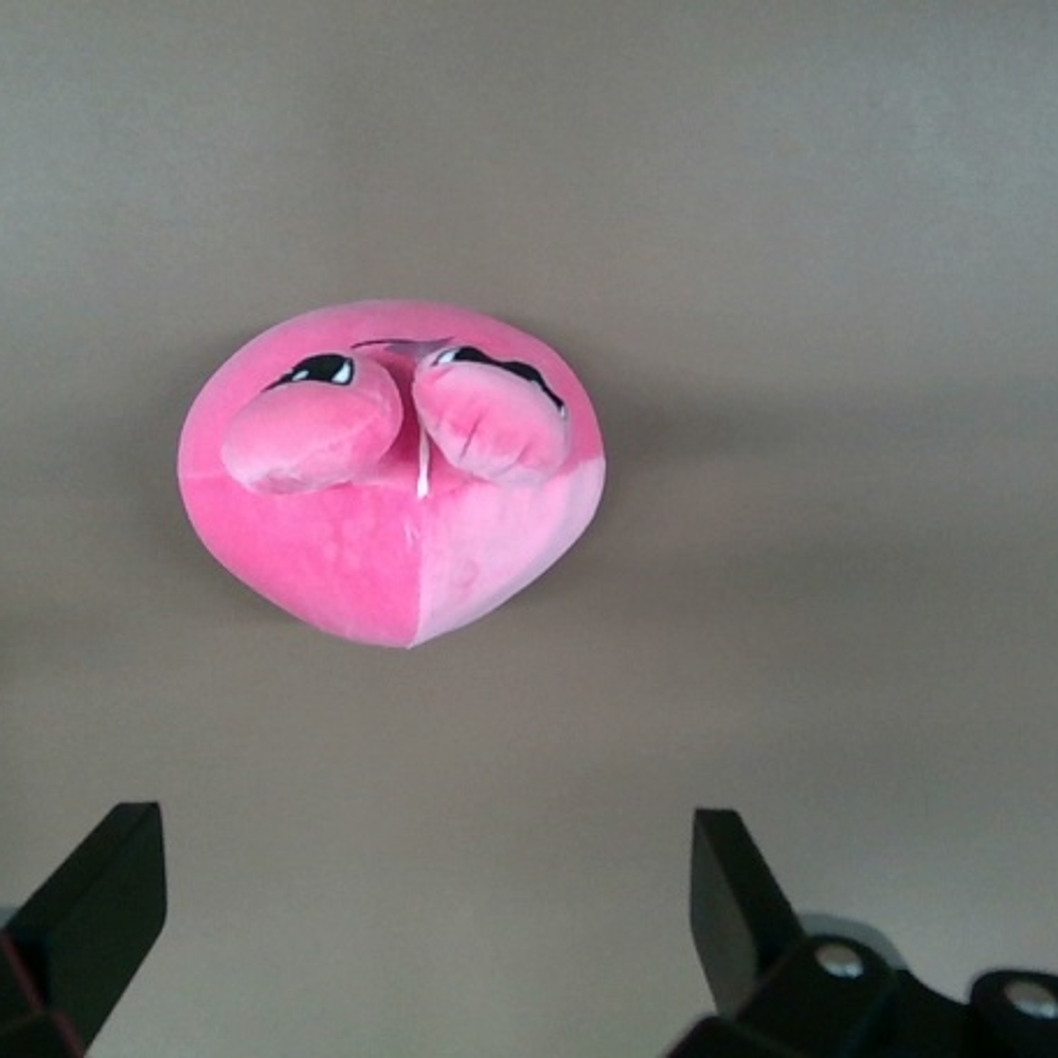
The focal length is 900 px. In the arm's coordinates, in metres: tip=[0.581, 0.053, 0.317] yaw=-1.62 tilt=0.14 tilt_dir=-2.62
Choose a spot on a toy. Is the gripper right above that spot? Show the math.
Toy: pixel (377, 490)
Spot straight below the gripper: (429, 563)
Error right in the image ≈ -0.017 m
Error up in the image ≈ 0.027 m
Image right, in the arm's axes = (cos(yaw), sin(yaw)) = (cos(-1.62), sin(-1.62)) = (-0.049, -0.999)
Image up, in the arm's axes = (-sin(yaw), cos(yaw)) = (0.999, -0.049)
Move = error right × image right + error up × image up = -0.017 × (-0.049, -0.999) + 0.027 × (0.999, -0.049) = (0.028, 0.016) m
Goal = tip + move = (0.581, 0.053) + (0.028, 0.016) = (0.609, 0.069) m
Distance to move = √(0.028² + 0.016²) = 0.032 m
Lined up (within 0.02 m)? 0.032 ≥ 0.02, so no
